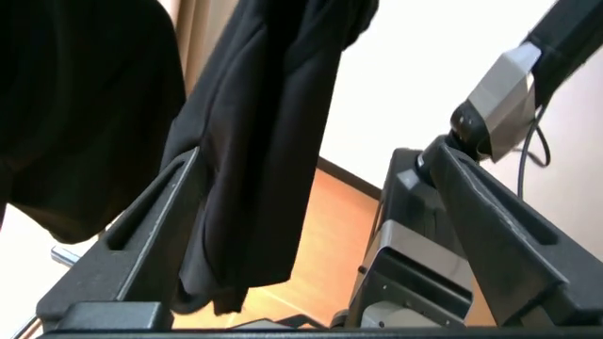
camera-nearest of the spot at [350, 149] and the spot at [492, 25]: The spot at [492, 25]
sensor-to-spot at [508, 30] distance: 43 inches
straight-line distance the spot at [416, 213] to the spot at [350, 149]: 44 inches
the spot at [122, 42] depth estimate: 13 inches
